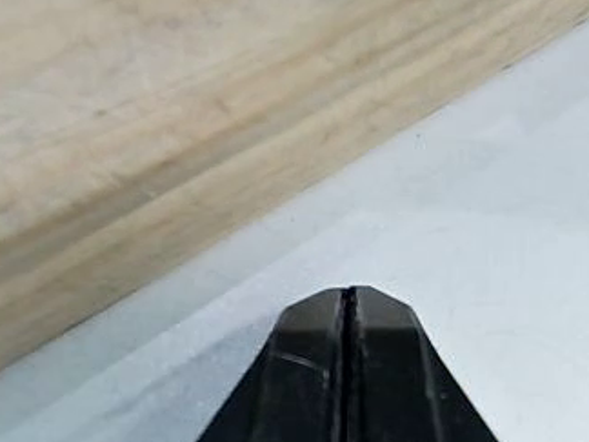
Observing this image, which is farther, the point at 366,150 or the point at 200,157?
the point at 366,150

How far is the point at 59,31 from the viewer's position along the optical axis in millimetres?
90

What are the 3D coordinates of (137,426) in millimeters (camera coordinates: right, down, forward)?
(-24, 31, 84)

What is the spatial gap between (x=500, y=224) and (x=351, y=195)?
30 millimetres

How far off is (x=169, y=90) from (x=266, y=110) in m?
0.014

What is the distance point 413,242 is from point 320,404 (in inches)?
1.67

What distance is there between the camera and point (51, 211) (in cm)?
7.5

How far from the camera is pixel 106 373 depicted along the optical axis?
0.088 metres

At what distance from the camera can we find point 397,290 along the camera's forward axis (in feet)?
0.316

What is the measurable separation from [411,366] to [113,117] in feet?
0.174

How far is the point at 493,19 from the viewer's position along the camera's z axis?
0.345 ft

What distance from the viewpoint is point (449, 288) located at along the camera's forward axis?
0.319 ft

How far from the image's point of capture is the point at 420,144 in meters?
0.111

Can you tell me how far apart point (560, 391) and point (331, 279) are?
44 mm

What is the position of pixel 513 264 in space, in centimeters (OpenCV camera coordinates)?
(4.1, 0.8, 10.0)

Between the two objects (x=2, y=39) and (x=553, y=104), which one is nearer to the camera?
(x=2, y=39)

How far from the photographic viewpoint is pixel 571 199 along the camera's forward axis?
0.350 feet

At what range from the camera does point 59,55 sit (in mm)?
87

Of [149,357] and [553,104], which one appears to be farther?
[553,104]

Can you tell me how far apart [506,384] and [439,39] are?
62 millimetres

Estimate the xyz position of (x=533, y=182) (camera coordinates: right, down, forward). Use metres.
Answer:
(0.048, -0.008, 0.108)
